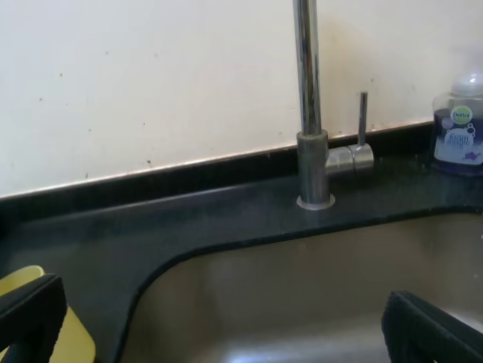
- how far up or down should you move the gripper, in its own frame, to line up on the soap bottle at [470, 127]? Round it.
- Down 5 cm
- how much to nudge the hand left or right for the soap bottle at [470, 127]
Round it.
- Right 29 cm
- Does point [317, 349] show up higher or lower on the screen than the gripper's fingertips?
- Lower
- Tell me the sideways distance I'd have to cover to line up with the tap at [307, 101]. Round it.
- Right 9 cm
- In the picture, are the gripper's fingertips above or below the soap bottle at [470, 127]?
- Below
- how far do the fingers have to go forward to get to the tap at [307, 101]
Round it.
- About 31 cm
